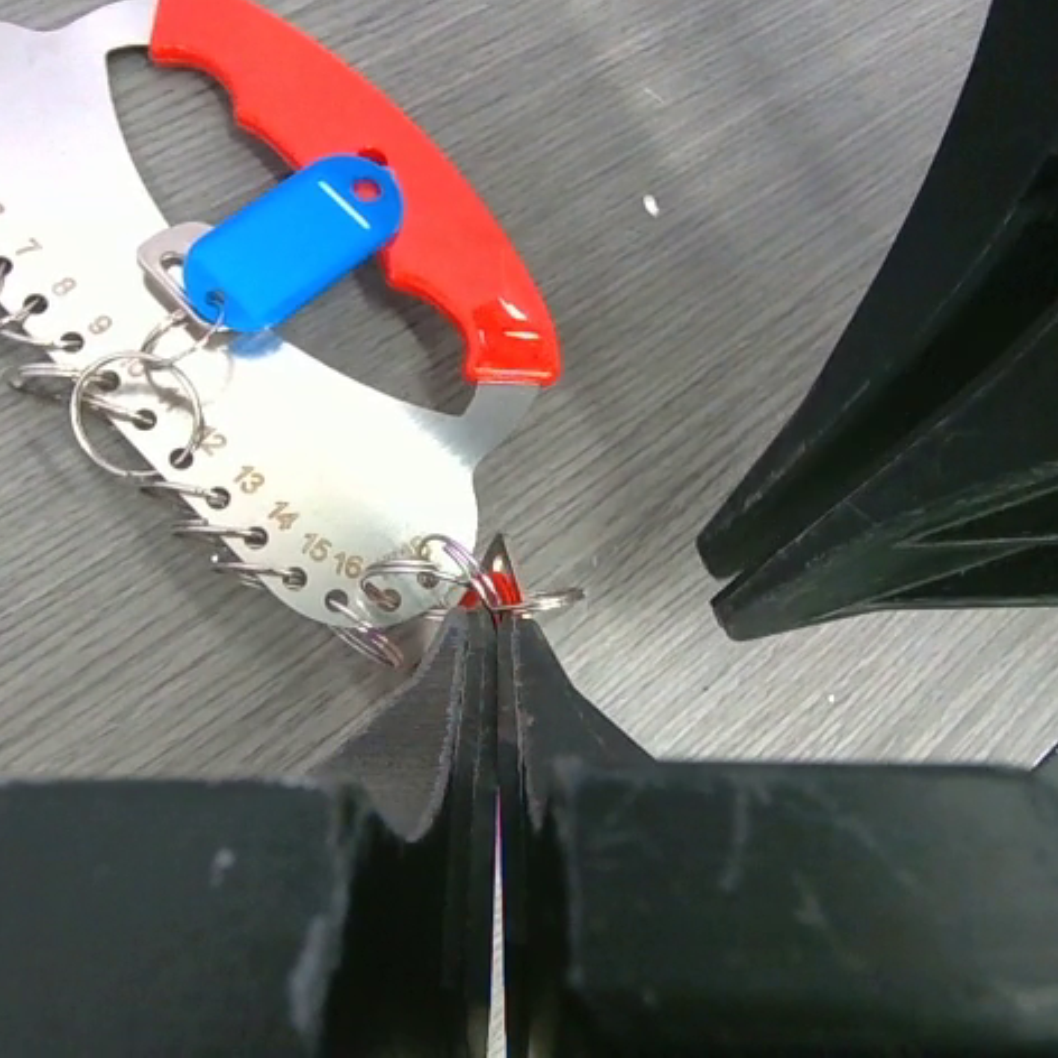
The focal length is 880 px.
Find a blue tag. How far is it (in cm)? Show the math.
Pixel: (299, 238)
Opposite edges: (198, 310), (390, 173)
Size in the image = sqrt((390 - 198)^2 + (310 - 173)^2) = 236 px
True size: about 4.8 cm
Distance = focal length * true size / size in the image = 880 * 4.8 / 236 = 17.9 cm
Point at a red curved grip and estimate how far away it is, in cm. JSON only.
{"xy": [299, 99], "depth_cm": 18.5}
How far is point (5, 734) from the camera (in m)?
0.166
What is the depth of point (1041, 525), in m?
0.138
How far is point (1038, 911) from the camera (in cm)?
3.1
